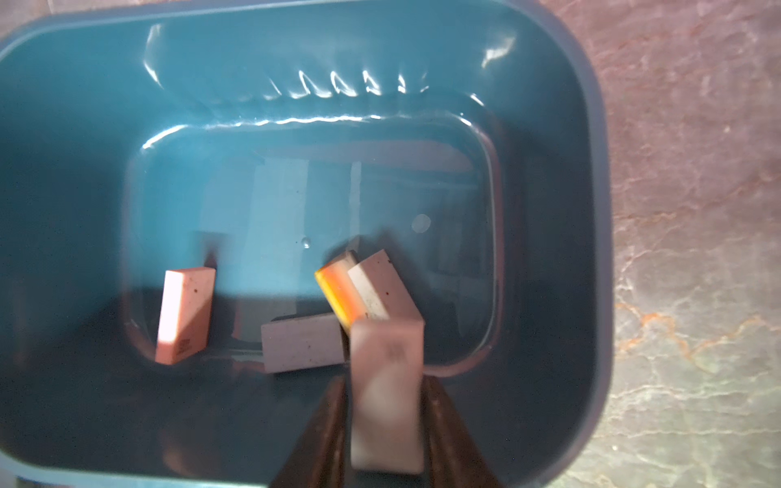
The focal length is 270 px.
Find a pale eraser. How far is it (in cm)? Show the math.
Location: (188, 288)
Endpoints: (179, 360), (191, 268)
Span in pixels = √((191 − 179)² + (360 − 268)²) = 93 px
Actual span ≈ 4.6 cm
Distance from the camera = focal length × actual span / span in pixels = 270 × 4.6 / 93 = 13.4 cm
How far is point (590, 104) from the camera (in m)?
0.09
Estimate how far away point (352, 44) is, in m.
0.11
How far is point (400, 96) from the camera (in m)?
0.14
